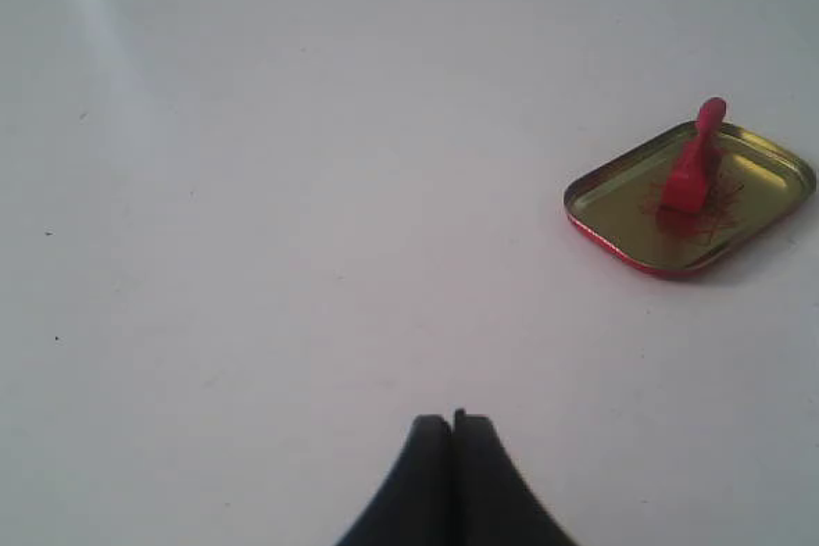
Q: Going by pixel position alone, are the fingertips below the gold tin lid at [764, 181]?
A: Yes.
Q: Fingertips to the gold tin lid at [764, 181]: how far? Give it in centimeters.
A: 31.7 cm away.
